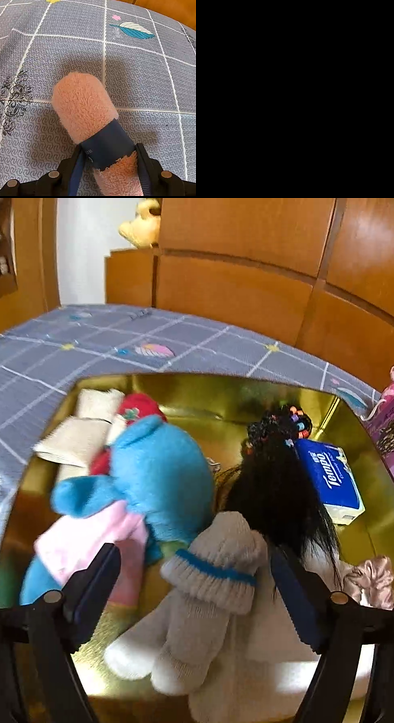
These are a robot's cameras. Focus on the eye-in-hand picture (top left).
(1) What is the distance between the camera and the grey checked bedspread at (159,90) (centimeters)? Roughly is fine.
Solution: About 18 centimeters from the camera.
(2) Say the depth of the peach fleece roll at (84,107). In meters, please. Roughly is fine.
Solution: That's 0.11 meters.
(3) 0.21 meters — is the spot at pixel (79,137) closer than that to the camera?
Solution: yes
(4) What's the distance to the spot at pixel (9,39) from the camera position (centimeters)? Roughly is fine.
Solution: Depth: 17 centimeters.
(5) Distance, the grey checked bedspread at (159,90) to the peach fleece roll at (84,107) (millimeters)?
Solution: Roughly 116 millimeters in a straight line.
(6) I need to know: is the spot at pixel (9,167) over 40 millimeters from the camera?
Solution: yes
